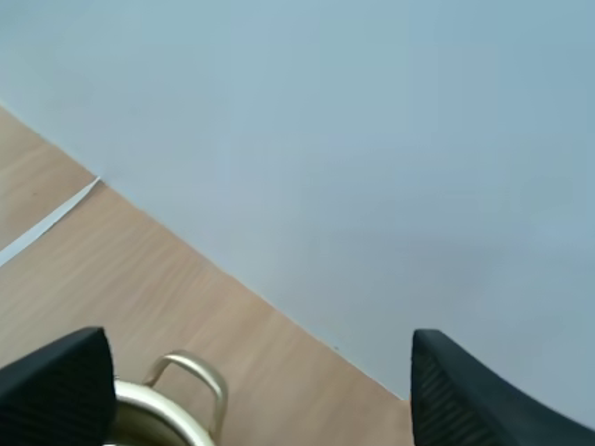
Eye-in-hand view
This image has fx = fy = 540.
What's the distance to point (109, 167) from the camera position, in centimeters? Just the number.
48.2

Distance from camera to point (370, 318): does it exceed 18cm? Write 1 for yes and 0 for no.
1

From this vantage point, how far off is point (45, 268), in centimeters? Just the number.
44.9

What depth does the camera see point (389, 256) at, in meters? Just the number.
0.318

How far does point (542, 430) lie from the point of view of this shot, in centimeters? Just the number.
7.0

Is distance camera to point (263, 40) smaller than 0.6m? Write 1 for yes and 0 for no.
1

